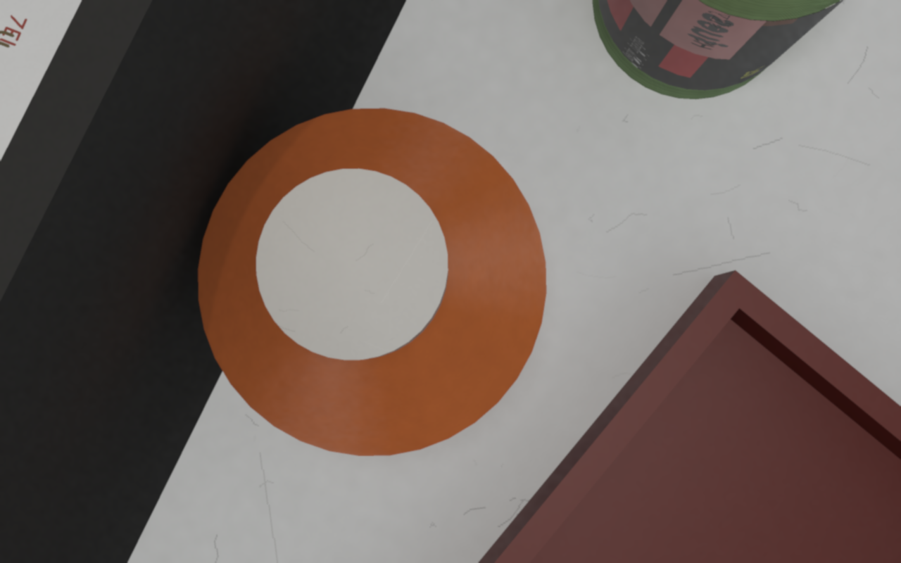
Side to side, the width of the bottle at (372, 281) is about 6.7 centimetres.
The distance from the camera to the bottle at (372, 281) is 21.9 centimetres.
